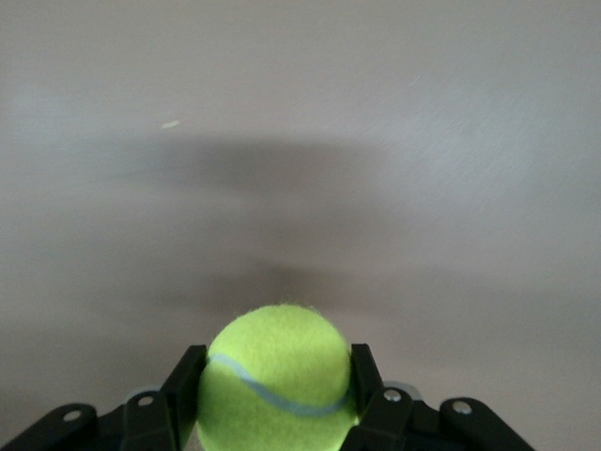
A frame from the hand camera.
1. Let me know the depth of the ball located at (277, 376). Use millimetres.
Approximately 126mm.
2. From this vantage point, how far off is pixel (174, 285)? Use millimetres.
Approximately 279mm.
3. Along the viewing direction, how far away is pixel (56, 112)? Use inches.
Approximately 10.5in.
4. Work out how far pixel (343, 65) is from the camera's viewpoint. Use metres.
Approximately 0.235m.
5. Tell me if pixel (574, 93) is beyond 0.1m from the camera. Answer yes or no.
Yes.
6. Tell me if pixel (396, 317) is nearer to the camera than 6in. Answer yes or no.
No.
